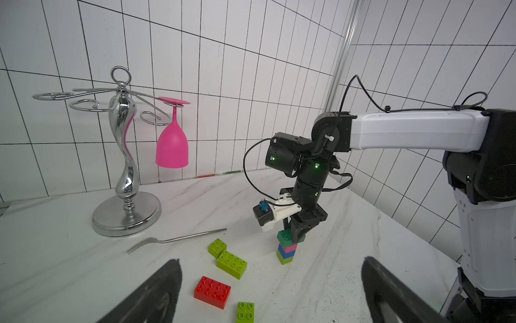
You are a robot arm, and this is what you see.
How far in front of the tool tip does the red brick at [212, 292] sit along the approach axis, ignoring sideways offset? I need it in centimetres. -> 14cm
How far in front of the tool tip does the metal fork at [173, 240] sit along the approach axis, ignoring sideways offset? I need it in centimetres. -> 25cm
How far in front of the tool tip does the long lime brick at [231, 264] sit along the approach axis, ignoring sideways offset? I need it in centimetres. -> 20cm
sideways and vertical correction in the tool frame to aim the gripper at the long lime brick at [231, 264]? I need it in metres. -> left by 0.08m, then down by 0.28m
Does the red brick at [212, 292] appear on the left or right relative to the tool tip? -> left
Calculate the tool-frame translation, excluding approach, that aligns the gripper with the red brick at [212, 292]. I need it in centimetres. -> left by 10cm, then down by 28cm
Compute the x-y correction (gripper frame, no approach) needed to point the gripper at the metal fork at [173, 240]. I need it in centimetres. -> left by 23cm, then down by 27cm
